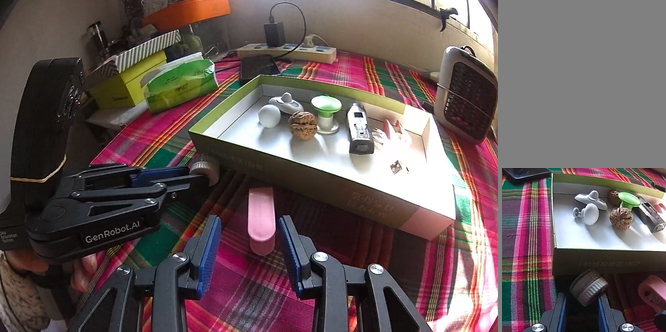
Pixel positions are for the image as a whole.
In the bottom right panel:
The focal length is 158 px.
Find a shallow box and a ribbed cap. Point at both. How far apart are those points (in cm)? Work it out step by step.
Shallow box: at (632, 259), depth ≈ 13.7 cm
Ribbed cap: at (588, 286), depth ≈ 11.6 cm
Gap across the image ≈ 4.5 cm
Depth gap = 13.7 - 11.6 = 2.1 cm
Straight-line distance = √(gap across the image² + depth gap²) = √(4.5² + 2.1²) = 5.0 cm
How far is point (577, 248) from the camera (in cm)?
11.6
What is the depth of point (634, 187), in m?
0.235
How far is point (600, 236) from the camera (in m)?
0.184
